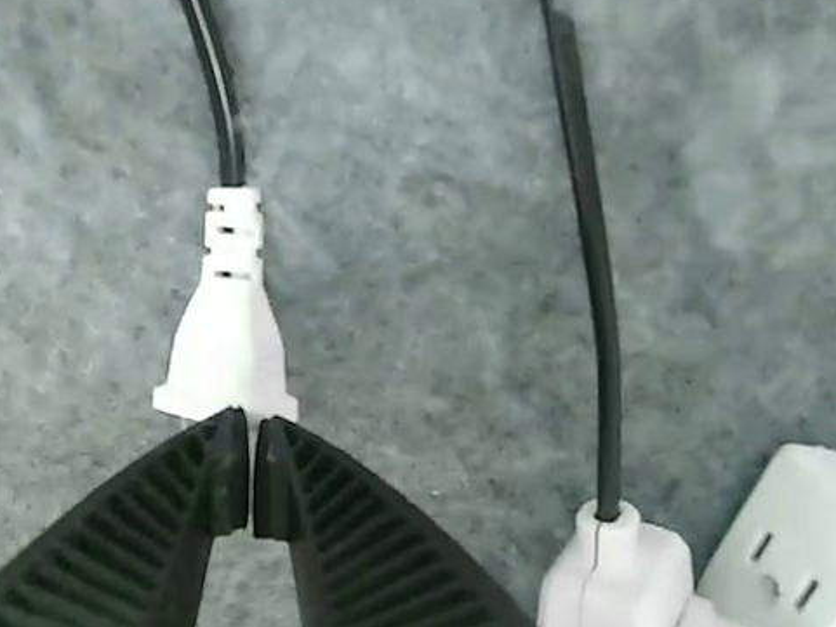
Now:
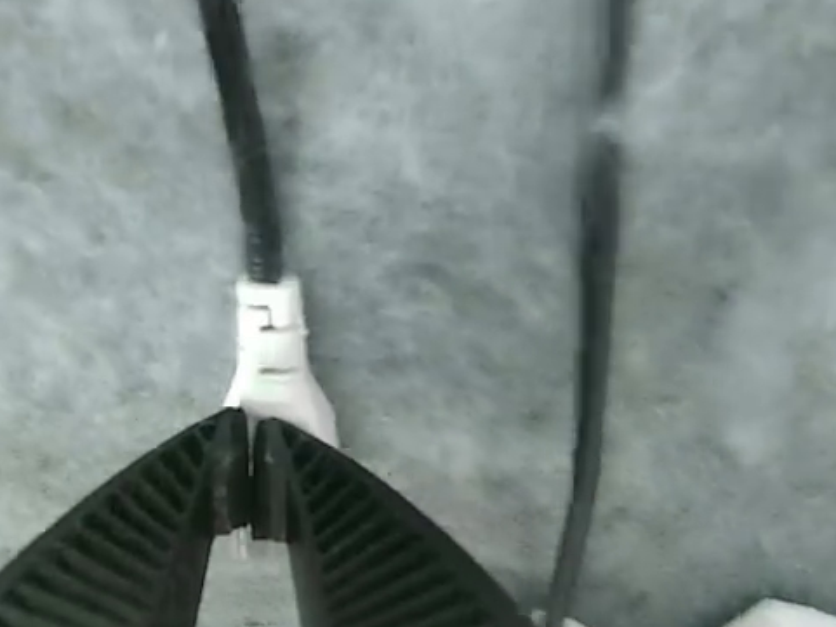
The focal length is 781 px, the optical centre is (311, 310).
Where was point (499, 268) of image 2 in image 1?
[495, 167]
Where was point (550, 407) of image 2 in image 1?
[557, 295]
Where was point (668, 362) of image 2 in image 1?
[645, 229]
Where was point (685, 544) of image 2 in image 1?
[699, 413]
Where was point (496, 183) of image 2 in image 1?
[481, 91]
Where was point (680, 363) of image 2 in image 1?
[654, 229]
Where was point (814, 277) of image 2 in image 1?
[736, 132]
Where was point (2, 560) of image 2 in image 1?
hidden
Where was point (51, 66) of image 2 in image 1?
[108, 44]
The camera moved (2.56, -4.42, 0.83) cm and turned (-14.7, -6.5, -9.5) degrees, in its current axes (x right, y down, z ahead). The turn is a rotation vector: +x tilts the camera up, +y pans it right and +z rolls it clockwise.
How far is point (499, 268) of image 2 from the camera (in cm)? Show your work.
Same point in image 1: (495, 167)
Lens distortion: small
Corrected for the turn = (495, 167) rotated by (14.7, 6.5, 9.5) degrees = (653, -19)
Shift in y = -19 - 268 = -287 px
Pixels from centre = -19 - 310 = -329 px
Depth = (focal length × move down - pixels from centre × move ahead) / shift = (781 × (-4.42) - (-329) × 0.83) / (-287) = (-3452.02 - (-273.07)) / (-287) = -3178.95 / (-287) = 11.1 cm
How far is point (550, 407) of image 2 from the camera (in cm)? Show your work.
Same point in image 1: (557, 295)
Lens distortion: small
Corrected for the turn = (557, 295) rotated by (14.7, 6.5, 9.5) degrees = (685, 137)
Shift in y = 137 - 407 = -270 px
Pixels from centre = 137 - 310 = -173 px
Depth = (focal length × move down - pixels from centre × move ahead) / shift = (781 × (-4.42) - (-173) × 0.83) / (-270) = (-3452.02 - (-143.59)) / (-270) = -3308.43 / (-270) = 12.3 cm
